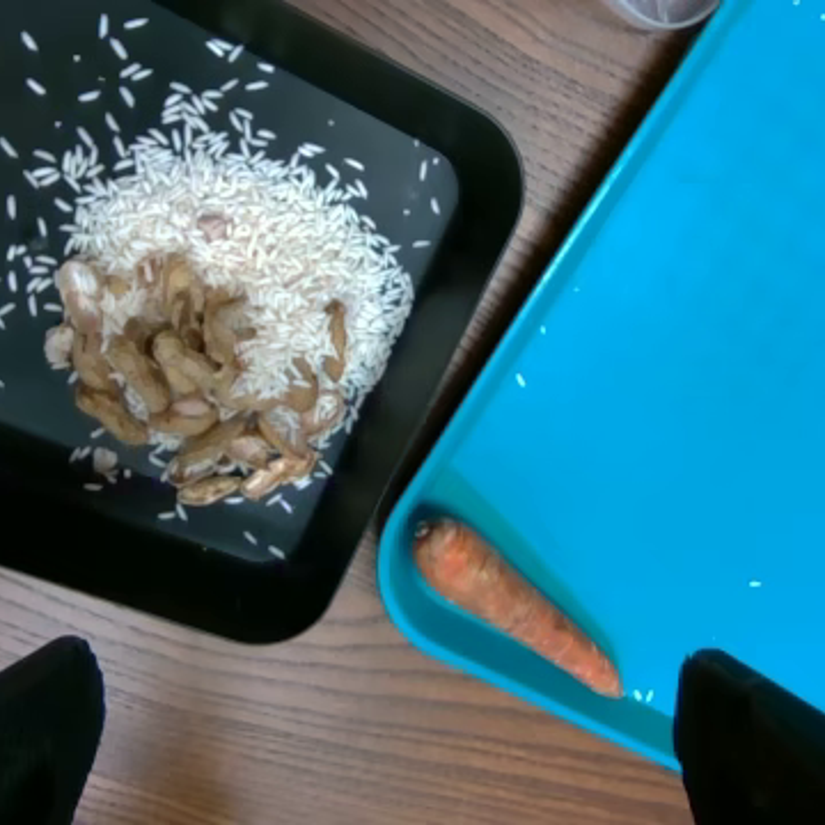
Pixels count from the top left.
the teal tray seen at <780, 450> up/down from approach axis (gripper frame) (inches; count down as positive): 2.9
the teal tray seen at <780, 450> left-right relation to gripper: right
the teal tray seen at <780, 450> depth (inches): 12.0
